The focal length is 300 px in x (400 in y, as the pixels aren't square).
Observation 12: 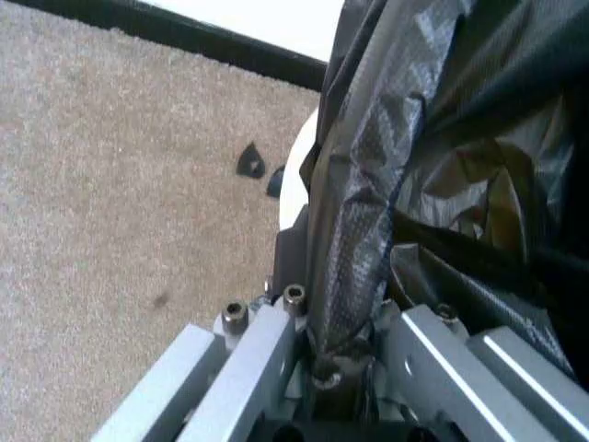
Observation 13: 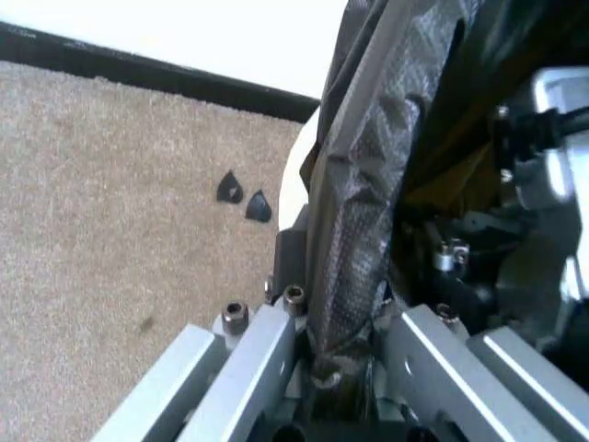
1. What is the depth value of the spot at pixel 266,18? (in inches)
18.0 inches
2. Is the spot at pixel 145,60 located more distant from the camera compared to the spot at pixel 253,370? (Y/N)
Y
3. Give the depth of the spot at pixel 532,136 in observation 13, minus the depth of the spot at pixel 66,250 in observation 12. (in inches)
-10.4 inches
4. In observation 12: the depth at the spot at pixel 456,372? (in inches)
2.6 inches
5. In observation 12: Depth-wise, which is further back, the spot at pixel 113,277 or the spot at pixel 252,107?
the spot at pixel 252,107
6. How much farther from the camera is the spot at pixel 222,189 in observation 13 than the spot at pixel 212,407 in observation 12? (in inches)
18.0 inches
